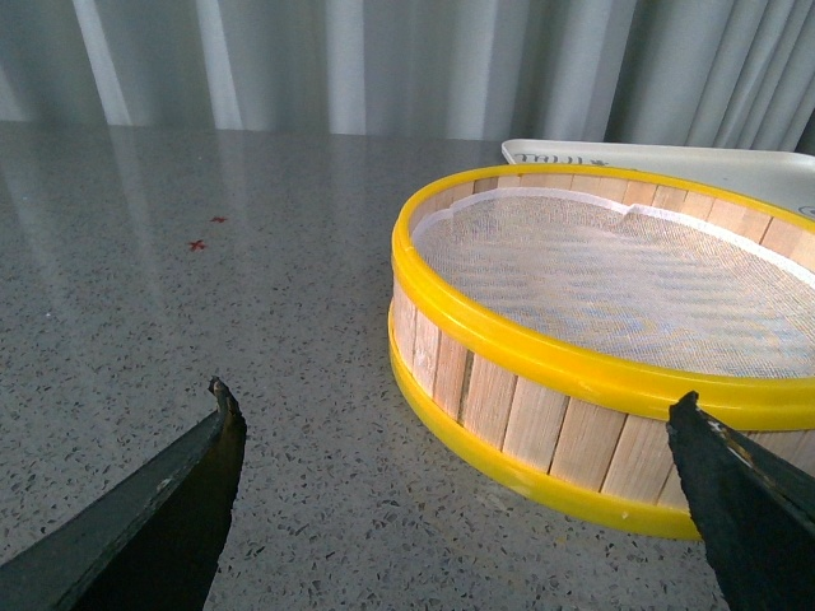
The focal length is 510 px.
Determine the axial distance between the fingertips and the steamer @ 611,369. No need to be exact.
Answer: 2 in.
lateral delta fingertips to the steamer @ 611,369
No need to be exact.
Answer: For the steamer @ 611,369: 2 in to the right.
